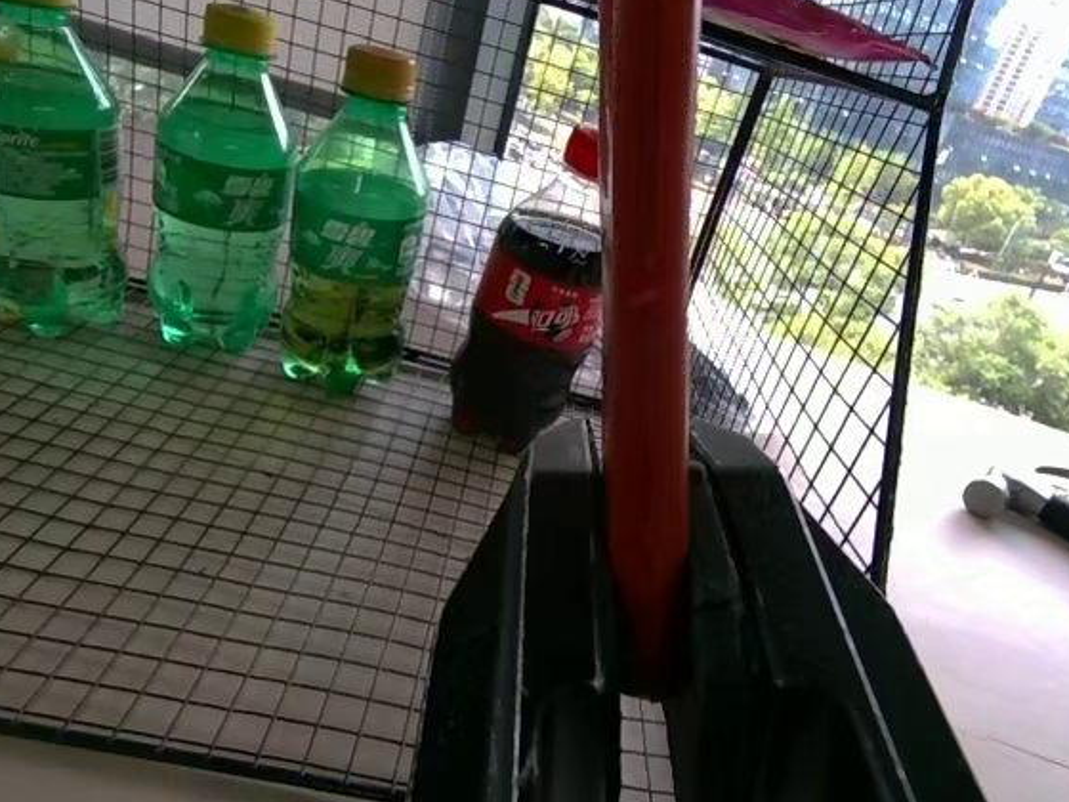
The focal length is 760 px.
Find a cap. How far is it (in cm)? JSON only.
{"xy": [378, 73], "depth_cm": 30.2}
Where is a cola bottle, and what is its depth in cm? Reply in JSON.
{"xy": [535, 316], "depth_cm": 31.9}
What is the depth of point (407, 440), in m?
0.349
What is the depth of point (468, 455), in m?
0.353
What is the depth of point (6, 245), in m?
0.310
